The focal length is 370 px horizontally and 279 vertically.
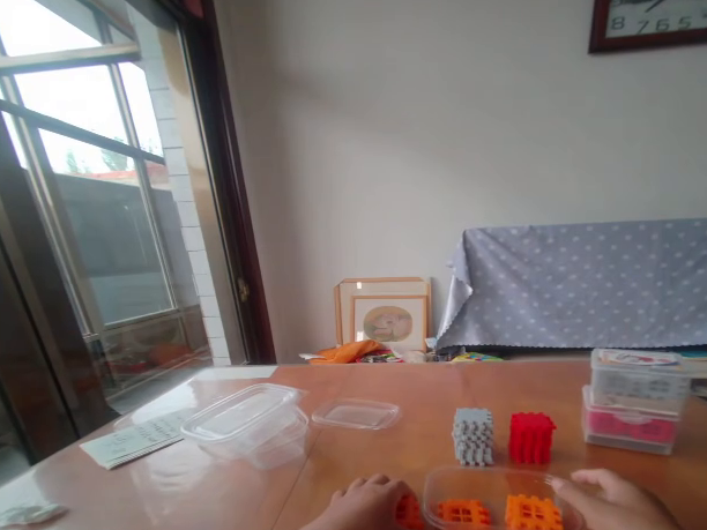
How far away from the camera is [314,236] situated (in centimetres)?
196.7

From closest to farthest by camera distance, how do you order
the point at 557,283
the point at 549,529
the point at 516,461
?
1. the point at 549,529
2. the point at 516,461
3. the point at 557,283

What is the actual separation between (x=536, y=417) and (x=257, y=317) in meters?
1.485

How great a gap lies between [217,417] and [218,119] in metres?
1.549

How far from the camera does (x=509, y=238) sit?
1.528m

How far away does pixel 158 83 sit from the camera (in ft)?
5.543

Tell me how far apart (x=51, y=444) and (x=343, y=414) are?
728 mm

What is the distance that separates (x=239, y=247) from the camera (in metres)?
1.712

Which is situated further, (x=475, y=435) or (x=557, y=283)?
(x=557, y=283)

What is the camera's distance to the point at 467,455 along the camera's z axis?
470 millimetres

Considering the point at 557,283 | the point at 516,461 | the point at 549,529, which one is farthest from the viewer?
the point at 557,283

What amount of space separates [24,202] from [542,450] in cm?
117.2

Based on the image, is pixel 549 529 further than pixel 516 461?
No

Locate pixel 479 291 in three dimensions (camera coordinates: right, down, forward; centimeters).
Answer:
(55.3, 15.7, 157.5)

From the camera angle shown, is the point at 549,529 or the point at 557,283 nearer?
the point at 549,529

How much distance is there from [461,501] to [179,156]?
187.4 cm

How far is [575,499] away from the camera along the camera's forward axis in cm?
29.6

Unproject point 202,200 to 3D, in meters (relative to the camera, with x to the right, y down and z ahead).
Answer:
(-0.627, -0.337, 1.719)

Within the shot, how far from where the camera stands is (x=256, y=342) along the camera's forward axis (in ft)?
5.904

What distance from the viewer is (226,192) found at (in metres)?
1.685

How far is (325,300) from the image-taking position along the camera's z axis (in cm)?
197.4

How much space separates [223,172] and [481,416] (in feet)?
5.185

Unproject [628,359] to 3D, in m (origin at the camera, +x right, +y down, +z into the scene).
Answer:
(0.414, 0.185, 0.496)
